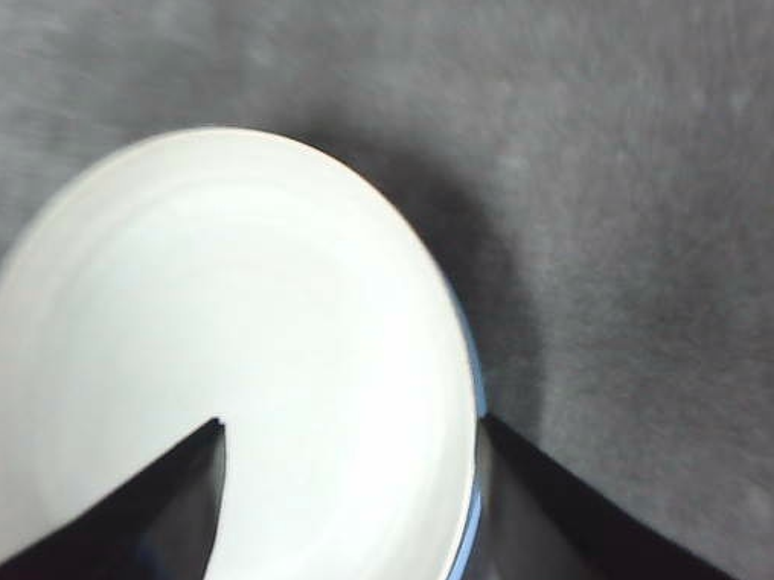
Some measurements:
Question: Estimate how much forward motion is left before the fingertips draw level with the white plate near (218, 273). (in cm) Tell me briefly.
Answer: Around 14.8 cm forward.

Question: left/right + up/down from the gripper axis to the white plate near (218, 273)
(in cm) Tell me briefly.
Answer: Shift 5.1 cm left and 2.5 cm down.

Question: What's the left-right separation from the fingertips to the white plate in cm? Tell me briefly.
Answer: My estimate is 5.1 cm left.

